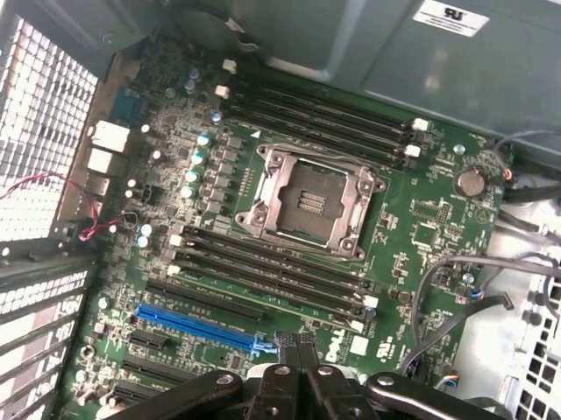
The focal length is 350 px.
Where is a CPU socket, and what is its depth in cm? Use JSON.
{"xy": [312, 197], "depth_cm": 26.7}
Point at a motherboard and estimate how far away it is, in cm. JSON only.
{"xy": [294, 203], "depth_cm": 26.5}
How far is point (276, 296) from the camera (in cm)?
26.1
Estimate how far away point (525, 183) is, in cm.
28.8
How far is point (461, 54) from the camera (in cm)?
18.5
